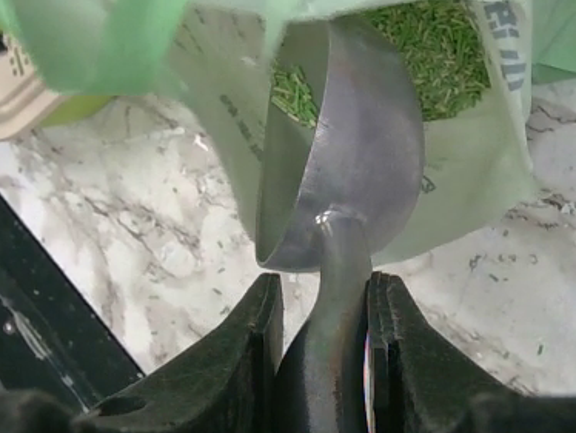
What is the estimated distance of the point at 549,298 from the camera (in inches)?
13.83

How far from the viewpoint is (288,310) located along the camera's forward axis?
442 millimetres

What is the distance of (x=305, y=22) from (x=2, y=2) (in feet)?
0.272

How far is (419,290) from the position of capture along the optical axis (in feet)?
1.287

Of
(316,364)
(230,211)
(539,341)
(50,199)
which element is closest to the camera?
(316,364)

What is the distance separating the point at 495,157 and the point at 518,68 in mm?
38

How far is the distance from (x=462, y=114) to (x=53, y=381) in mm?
470

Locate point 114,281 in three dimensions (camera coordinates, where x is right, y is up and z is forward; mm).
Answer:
(-143, -54, 524)

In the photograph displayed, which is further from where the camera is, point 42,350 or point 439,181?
point 42,350

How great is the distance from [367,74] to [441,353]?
0.321ft

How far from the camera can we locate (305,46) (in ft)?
0.618

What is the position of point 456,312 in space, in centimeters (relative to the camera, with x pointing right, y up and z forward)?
(10.8, -6.1, 38.0)

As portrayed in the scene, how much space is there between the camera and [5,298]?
589 millimetres

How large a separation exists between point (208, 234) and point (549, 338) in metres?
0.258

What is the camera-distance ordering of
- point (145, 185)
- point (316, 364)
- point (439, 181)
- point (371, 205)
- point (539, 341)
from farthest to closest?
point (145, 185) → point (539, 341) → point (439, 181) → point (371, 205) → point (316, 364)

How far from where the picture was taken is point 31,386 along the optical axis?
570 millimetres

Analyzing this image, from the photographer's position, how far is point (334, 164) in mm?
163

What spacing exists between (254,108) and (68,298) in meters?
0.396

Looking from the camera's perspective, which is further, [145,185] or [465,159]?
[145,185]

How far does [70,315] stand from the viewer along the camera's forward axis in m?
0.550

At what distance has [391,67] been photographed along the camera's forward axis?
6.88 inches

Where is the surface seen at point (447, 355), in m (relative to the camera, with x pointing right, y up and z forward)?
(0.024, -0.021, 0.091)

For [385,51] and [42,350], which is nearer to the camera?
[385,51]
